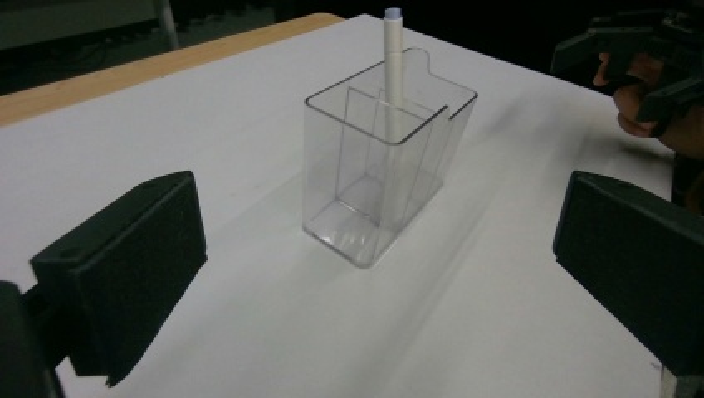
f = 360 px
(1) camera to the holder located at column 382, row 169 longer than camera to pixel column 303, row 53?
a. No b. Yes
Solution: a. No
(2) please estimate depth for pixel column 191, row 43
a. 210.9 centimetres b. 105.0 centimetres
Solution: a. 210.9 centimetres
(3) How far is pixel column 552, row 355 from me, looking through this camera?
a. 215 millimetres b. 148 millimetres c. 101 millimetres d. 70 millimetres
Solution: a. 215 millimetres
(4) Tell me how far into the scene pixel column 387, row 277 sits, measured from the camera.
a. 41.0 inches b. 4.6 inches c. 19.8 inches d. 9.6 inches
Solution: d. 9.6 inches
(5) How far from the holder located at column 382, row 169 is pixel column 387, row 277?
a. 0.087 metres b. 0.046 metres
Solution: a. 0.087 metres
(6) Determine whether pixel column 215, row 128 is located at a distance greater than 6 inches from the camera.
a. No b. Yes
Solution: b. Yes
